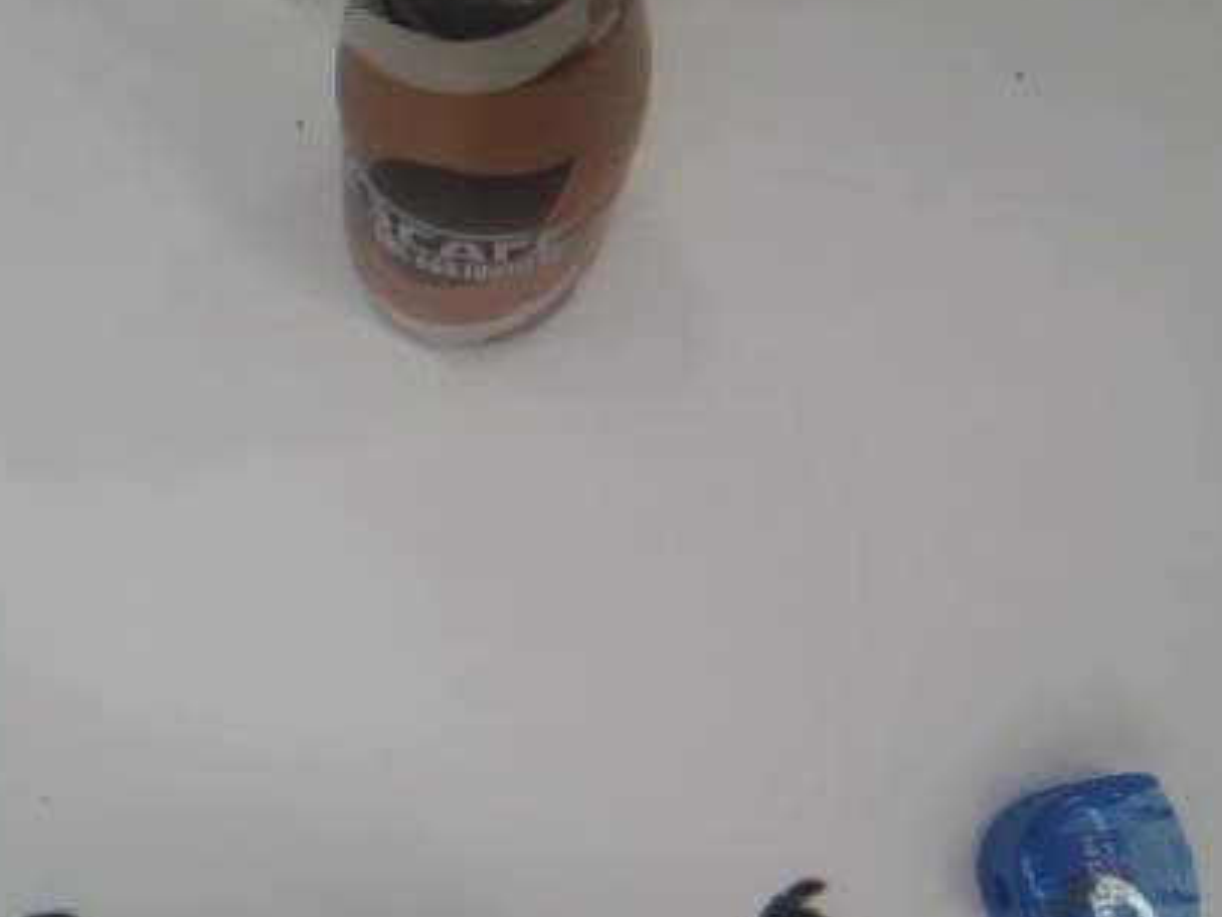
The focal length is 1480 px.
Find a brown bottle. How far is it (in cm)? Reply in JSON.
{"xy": [490, 64], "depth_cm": 23.1}
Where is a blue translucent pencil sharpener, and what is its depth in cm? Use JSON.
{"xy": [1087, 870], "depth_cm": 30.6}
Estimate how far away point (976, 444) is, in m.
0.337
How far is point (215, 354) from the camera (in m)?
0.339
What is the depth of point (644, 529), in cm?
33.5
